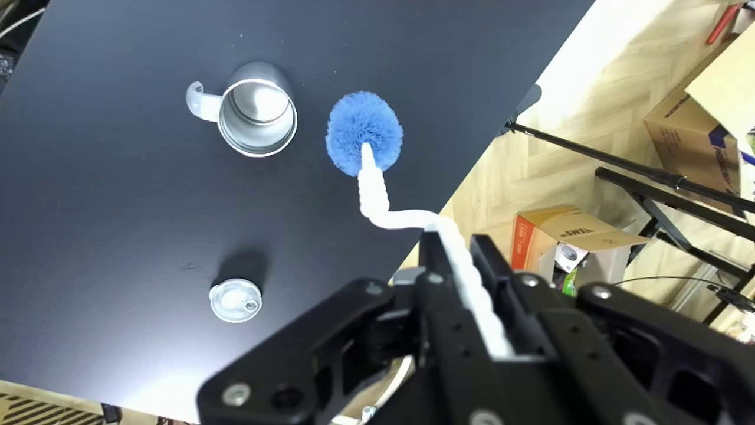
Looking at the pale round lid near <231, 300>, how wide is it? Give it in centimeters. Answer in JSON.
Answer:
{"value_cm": 9.2}
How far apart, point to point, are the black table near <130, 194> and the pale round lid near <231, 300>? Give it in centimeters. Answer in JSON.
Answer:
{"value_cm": 25.1}
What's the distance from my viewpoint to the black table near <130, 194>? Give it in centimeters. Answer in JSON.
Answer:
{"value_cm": 67.8}
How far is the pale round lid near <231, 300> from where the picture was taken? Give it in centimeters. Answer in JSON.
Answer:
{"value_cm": 79.1}
